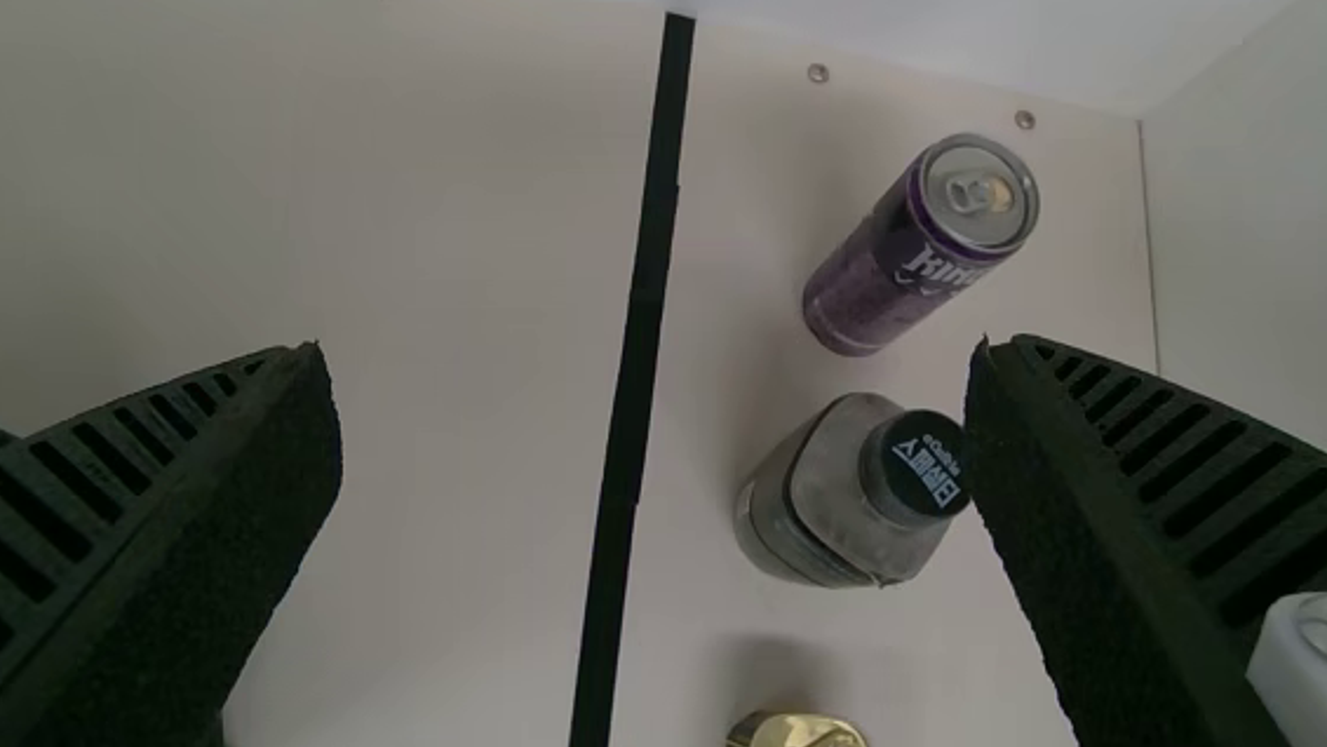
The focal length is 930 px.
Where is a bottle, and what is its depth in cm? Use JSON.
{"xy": [834, 506], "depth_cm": 34.5}
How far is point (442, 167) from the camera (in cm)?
49.1
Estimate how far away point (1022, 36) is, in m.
0.551
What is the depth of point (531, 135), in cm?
51.0
